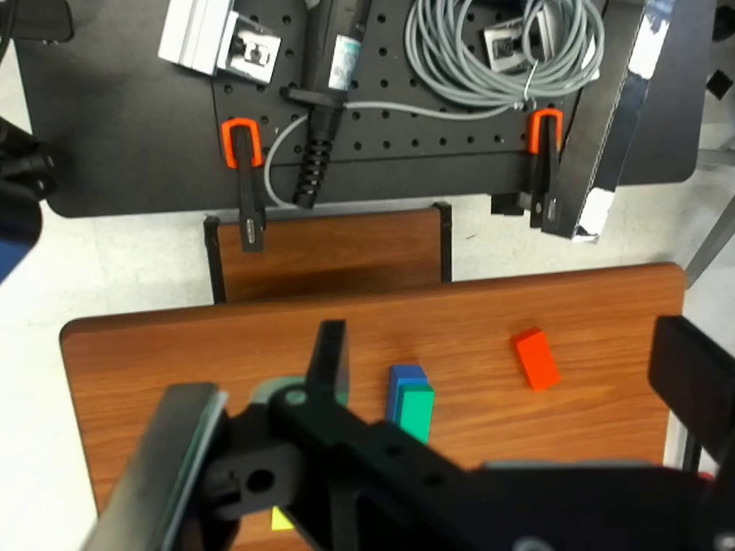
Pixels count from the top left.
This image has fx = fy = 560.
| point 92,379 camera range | 20.1 in |
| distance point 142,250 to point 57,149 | 31.8 in |
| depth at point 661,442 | 24.7 in |
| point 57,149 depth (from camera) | 18.3 in |
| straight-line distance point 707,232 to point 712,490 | 63.8 in |
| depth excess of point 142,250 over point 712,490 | 45.8 in |
